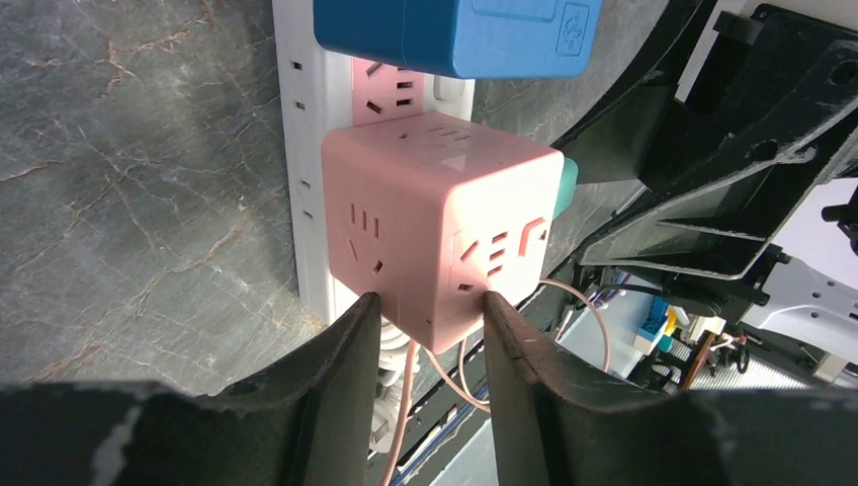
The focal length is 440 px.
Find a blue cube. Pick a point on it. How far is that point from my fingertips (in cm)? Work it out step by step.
Where the fingertips would meet: at (430, 299), depth ≈ 14.9 cm
Blue cube: at (465, 39), depth ≈ 9.3 cm
Forward = object depth - fingertip depth = 9.3 - 14.9 = -5.6 cm
Right of the fingertips ≈ 0.8 cm
Down from the fingertips ≈ -6.2 cm
Total distance = √(forward² + right² + down²) = √((-5.6)² + 0.8² + (-6.2)²) = 8.4 cm
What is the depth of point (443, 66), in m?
0.10
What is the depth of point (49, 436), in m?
0.03
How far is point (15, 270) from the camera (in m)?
0.12
